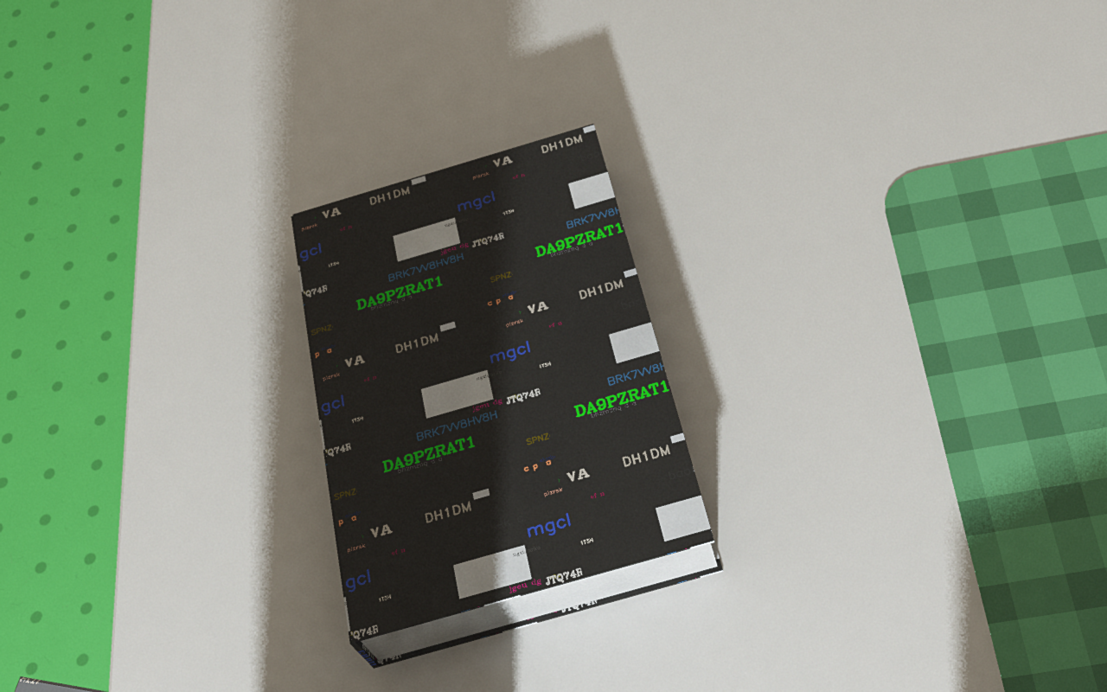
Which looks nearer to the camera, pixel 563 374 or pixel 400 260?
pixel 563 374

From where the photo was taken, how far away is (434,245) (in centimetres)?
58.3

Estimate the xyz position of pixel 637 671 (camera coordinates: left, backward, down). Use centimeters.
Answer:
(-2.9, -50.9, 11.0)

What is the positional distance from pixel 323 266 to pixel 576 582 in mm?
169

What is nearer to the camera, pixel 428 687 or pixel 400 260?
pixel 428 687

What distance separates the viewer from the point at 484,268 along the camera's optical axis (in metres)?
0.57

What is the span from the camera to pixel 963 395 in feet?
1.75

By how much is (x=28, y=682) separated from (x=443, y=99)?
0.37 meters

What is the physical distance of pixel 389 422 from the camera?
547mm

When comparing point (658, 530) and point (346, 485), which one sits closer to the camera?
point (658, 530)

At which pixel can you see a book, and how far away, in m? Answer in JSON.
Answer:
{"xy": [492, 402], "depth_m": 0.542}

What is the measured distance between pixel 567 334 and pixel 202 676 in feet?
0.59

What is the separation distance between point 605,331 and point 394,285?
8.8 centimetres

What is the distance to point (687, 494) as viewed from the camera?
0.51 metres

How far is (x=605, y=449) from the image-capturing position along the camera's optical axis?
0.52m

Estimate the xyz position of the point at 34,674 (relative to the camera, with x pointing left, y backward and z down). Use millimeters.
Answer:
(488, -1409, 308)

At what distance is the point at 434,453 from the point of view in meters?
0.54

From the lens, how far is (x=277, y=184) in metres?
0.65
